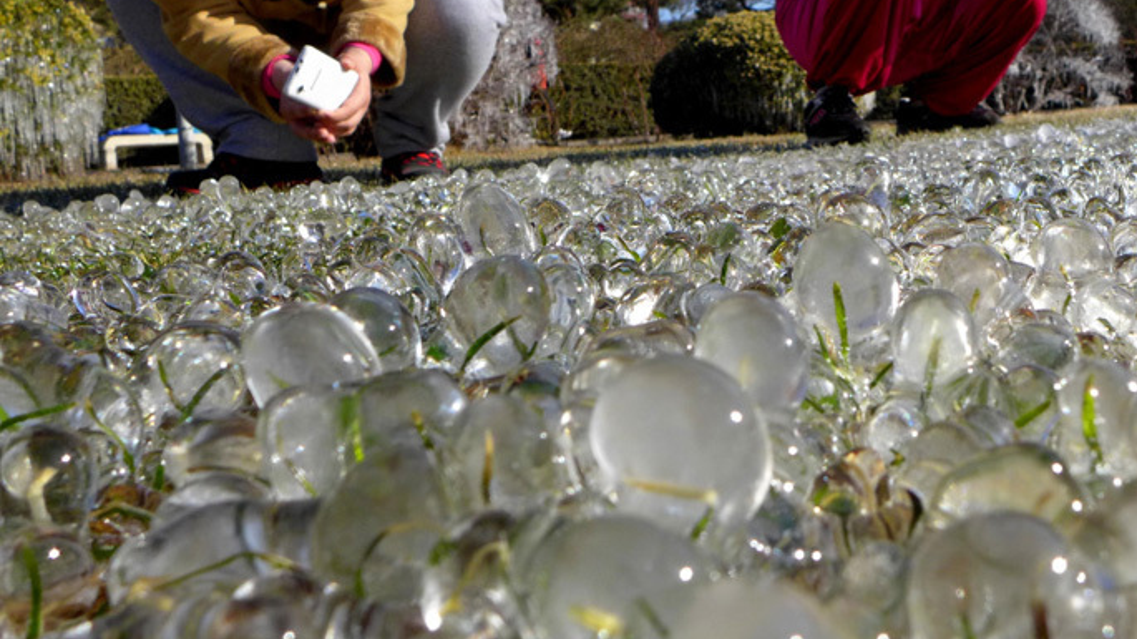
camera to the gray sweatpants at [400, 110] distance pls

Somewhere near 85.8 inches.

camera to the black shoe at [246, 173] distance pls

Somewhere near 82.9 inches.

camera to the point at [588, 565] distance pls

Somewhere near 24.6 inches.

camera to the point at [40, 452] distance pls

Somewhere near 29.1 inches.

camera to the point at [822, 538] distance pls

Somewhere near 27.1 inches.

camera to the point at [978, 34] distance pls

Somewhere near 105.1 inches.

